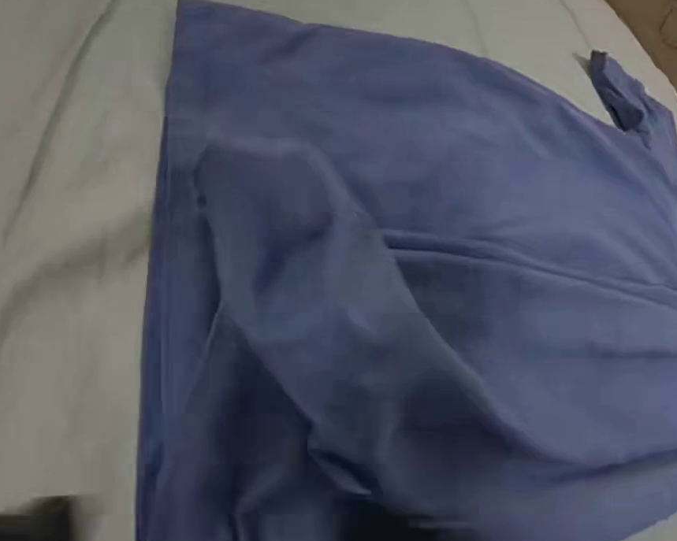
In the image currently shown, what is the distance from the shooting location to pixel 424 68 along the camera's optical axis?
0.896ft

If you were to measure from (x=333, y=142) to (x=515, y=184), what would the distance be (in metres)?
0.113

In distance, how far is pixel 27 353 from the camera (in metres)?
0.126

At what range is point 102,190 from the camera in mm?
162

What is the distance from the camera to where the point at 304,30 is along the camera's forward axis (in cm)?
25.5

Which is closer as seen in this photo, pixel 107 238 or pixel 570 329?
pixel 107 238

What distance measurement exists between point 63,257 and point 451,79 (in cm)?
25.1

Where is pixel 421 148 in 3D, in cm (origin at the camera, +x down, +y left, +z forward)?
(-6.5, -4.6, 23.8)

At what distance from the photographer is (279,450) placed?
0.150 meters

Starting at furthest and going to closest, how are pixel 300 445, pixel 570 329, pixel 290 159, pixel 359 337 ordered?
pixel 570 329 → pixel 290 159 → pixel 359 337 → pixel 300 445

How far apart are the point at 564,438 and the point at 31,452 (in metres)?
0.231

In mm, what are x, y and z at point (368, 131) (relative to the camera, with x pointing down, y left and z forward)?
(-71, -18, 229)

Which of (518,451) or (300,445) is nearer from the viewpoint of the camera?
(300,445)

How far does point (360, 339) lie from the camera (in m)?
0.174

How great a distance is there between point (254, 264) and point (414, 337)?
2.76 inches

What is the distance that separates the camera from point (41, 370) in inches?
4.98

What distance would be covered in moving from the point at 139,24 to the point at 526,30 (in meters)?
0.379

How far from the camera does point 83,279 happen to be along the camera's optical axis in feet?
0.477

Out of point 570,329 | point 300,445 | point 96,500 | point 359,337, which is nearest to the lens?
point 96,500

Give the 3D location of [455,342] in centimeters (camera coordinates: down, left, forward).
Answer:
(3.0, -5.3, 19.7)

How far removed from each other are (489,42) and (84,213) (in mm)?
349

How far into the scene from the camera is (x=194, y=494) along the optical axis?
0.429 ft

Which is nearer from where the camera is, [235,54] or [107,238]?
[107,238]
